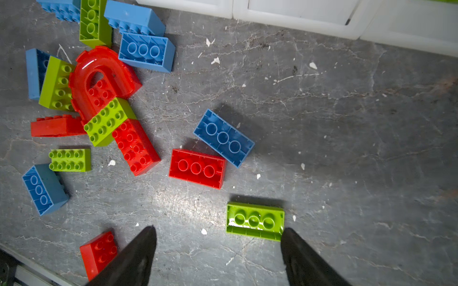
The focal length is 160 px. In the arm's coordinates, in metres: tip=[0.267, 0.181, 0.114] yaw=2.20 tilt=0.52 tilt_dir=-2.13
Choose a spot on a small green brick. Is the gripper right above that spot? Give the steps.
Small green brick: at (69, 160)
Spot straight below the gripper: (236, 187)
Gap right in the image ≈ -0.244 m
Gap up in the image ≈ 0.030 m
Image right, in the arm's axes = (cos(yaw), sin(yaw)) = (cos(2.20), sin(2.20)) = (-0.589, 0.808)
Image up, in the arm's axes = (-sin(yaw), cos(yaw)) = (-0.808, -0.589)
Move = gap right × image right + gap up × image up = -0.244 × (-0.589, 0.808) + 0.030 × (-0.808, -0.589) = (0.119, -0.215) m
Target = tip + move = (0.267, 0.181) + (0.119, -0.215) = (0.386, -0.034) m
Distance to move = √(0.119² + (-0.215)²) = 0.246 m
Lined up (within 0.02 m)? 0.246 ≥ 0.02, so no
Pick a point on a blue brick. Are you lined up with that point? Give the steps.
Blue brick: at (232, 145)
Spot straight below the gripper: (236, 187)
Gap right in the image ≈ 0.000 m
Gap up in the image ≈ 0.049 m
Image right, in the arm's axes = (cos(yaw), sin(yaw)) = (cos(2.20), sin(2.20)) = (-0.589, 0.808)
Image up, in the arm's axes = (-sin(yaw), cos(yaw)) = (-0.808, -0.589)
Move = gap right × image right + gap up × image up = 0.000 × (-0.589, 0.808) + 0.049 × (-0.808, -0.589) = (-0.040, -0.029) m
Target = tip + move = (0.267, 0.181) + (-0.040, -0.029) = (0.227, 0.152) m
Distance to move = √((-0.040)² + (-0.029)²) = 0.049 m
Lined up (within 0.02 m)? 0.049 ≥ 0.02, so no
